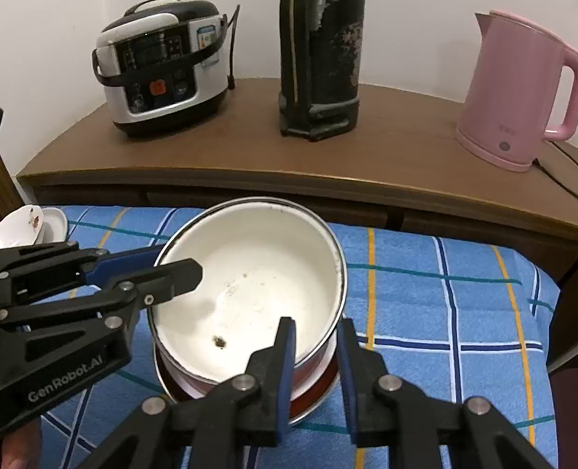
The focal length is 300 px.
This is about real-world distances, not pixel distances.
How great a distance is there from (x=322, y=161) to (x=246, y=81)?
15.81 inches

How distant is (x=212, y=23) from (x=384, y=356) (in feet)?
1.55

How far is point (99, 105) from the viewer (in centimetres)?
62.3

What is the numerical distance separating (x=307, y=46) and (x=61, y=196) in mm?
481

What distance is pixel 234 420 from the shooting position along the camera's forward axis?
0.206 feet

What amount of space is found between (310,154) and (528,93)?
324 mm

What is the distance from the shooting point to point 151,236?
1.048 feet

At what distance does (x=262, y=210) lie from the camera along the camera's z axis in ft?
0.57

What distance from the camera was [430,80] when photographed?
1.758 feet

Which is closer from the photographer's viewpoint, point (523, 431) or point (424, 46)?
point (523, 431)

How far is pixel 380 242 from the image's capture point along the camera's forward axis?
0.998ft

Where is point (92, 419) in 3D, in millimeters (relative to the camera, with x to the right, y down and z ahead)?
(-175, 154, 172)

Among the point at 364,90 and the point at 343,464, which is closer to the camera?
the point at 343,464

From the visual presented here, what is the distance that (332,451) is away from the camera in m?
0.17

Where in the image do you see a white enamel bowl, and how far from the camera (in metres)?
(248, 289), 0.186 metres

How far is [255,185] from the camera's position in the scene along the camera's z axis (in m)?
0.34

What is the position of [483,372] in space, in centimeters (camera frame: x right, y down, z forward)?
(17.0, 12.0, 19.4)
